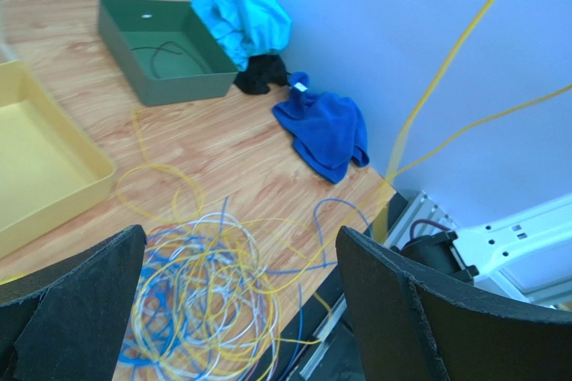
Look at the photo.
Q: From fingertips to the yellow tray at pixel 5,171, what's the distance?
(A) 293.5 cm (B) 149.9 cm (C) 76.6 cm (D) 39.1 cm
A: D
